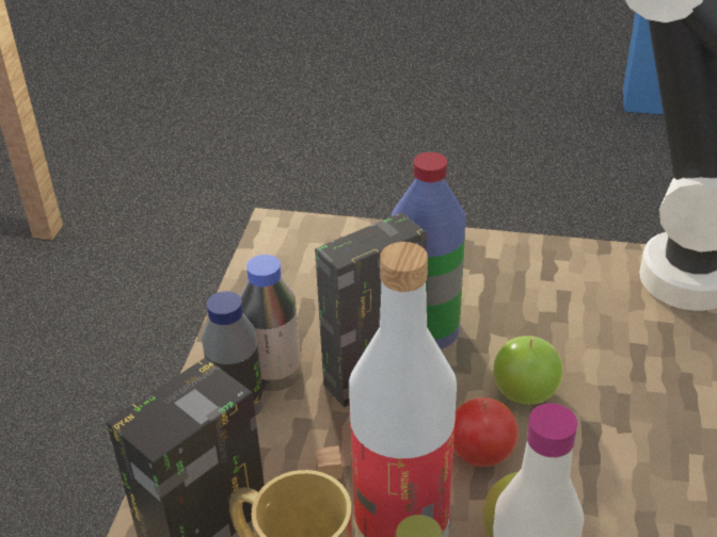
Length of the straight line joining the box at (188, 454) and the bottle at (233, 343)?
0.5 ft
Compare the depth of the bottle at (233, 343) and the box at (188, 454). Which is farther?
The bottle
Measure point (174, 305) to point (447, 527), straight line.
4.2 ft
Answer this for the image: point (447, 527) closer to the camera than point (411, 160)? Write 1 for yes and 0 for no.
1
How far do you reckon point (411, 160) is from point (699, 261)?
4.6 ft
